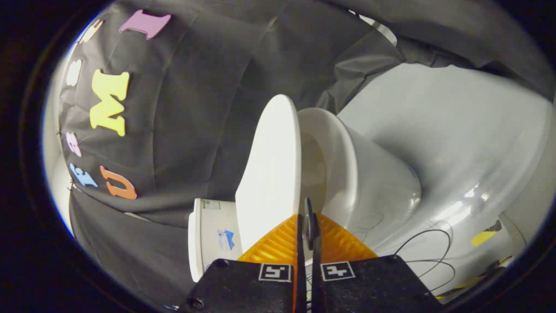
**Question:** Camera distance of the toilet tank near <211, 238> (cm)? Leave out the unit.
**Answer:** 46.1

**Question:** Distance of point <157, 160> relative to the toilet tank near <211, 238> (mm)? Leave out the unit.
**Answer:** 792

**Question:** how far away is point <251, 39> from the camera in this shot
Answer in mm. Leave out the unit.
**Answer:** 652

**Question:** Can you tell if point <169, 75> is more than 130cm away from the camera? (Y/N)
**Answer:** N

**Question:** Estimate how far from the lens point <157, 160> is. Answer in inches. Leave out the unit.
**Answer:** 37.2

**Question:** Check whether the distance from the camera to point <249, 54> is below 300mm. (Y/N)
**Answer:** N

